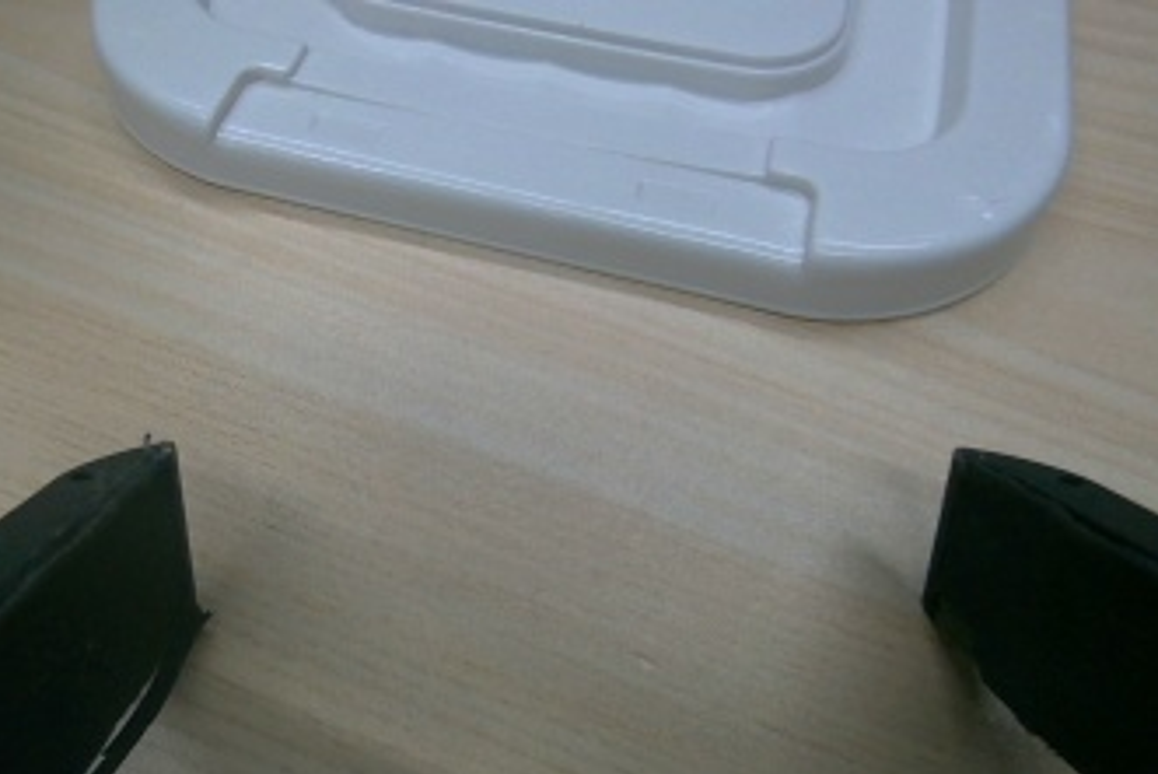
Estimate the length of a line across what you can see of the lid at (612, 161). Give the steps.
Physical size ≈ 14.2 cm
Edge pixels: (169, 161), (1065, 161)
Size in pixels = 1065 − 169 = 896 px
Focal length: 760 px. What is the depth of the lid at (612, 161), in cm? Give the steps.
Depth = focal length × physical size / size in pixels = 760 × 14.2 / 896 = 12.0 cm
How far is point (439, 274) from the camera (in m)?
0.121
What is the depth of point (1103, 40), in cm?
14.6
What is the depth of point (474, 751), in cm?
8.9
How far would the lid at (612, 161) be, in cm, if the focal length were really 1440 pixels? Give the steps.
Depth = focal length × physical size / size in pixels = 1440 × 14.2 / 896 = 22.8 cm
